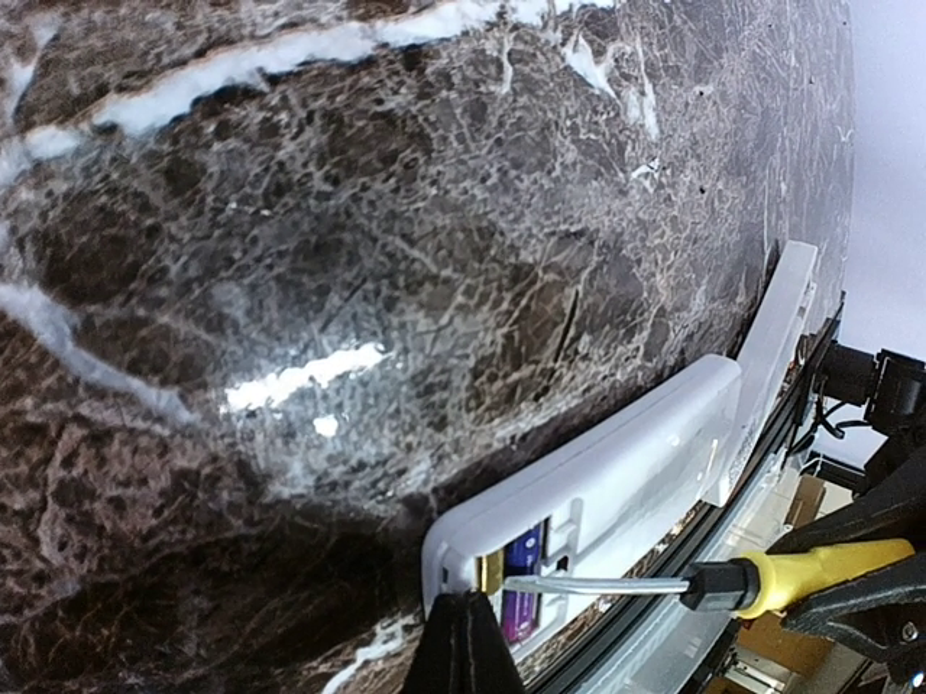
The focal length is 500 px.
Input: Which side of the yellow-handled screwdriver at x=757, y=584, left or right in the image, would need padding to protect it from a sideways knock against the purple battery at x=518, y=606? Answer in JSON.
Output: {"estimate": "left"}
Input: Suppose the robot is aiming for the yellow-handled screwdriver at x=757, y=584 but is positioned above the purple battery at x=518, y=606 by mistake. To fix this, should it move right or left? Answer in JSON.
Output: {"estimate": "right"}
